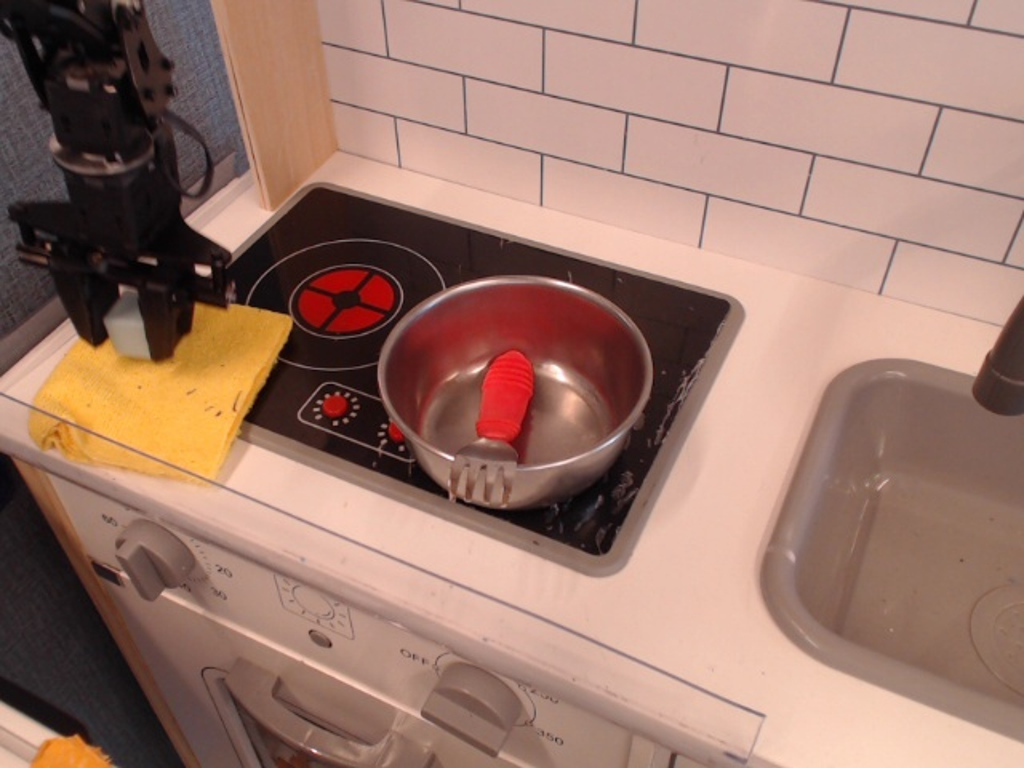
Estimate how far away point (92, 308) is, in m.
0.463
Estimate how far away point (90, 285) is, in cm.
45.7
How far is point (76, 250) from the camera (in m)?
0.445
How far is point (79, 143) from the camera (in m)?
0.394
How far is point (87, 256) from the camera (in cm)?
45.1
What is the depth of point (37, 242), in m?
0.453
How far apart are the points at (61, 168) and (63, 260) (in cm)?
5.9
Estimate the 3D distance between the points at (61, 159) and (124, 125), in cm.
3.1
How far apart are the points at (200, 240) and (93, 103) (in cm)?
7.9
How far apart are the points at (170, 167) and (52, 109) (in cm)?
6.4
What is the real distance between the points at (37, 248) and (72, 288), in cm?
2.5
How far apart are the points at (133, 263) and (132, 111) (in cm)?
8.1
